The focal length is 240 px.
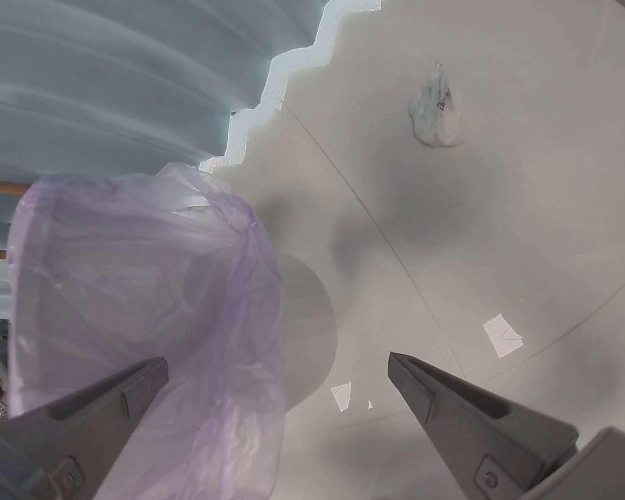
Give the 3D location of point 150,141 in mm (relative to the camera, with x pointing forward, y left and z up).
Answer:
(534, 443, 305)

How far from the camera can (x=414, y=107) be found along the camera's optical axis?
34.7 cm

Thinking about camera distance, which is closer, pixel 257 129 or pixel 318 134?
pixel 318 134

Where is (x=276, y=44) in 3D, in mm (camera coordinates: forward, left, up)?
(481, 74, 517)

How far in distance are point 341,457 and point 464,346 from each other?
31.6 centimetres

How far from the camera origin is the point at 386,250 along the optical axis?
39.2cm

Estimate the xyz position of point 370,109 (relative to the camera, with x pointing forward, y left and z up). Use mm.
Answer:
(421, -117, 270)

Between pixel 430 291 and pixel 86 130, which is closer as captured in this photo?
pixel 430 291

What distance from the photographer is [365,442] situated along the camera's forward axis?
0.362 m

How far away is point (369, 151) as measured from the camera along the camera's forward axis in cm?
41.9

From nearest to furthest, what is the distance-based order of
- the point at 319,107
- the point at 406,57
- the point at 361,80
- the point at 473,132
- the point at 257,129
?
the point at 473,132
the point at 406,57
the point at 361,80
the point at 319,107
the point at 257,129

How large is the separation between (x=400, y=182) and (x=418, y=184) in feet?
0.101

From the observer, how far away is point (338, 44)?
0.469m

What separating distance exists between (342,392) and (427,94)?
1.681 feet

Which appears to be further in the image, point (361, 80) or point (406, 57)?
point (361, 80)

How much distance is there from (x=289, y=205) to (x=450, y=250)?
1.083ft

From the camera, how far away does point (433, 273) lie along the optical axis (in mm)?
346

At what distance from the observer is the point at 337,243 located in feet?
1.455

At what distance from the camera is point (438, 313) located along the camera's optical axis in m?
0.336

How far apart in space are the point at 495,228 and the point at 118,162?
842 mm

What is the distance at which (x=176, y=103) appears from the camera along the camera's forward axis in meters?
0.480

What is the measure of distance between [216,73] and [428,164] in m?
0.475

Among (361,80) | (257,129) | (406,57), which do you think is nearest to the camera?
(406,57)
